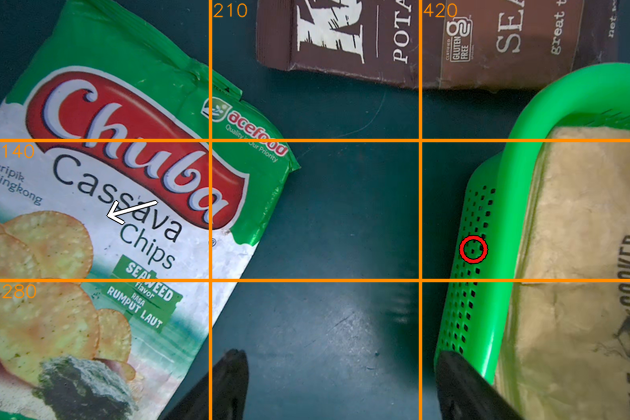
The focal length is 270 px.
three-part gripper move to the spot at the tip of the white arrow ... left by 6.2 in, then up by 0.3 in, then forward by 3.9 in
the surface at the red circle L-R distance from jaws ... right by 3.4 in
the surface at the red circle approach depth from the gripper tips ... 3.4 in
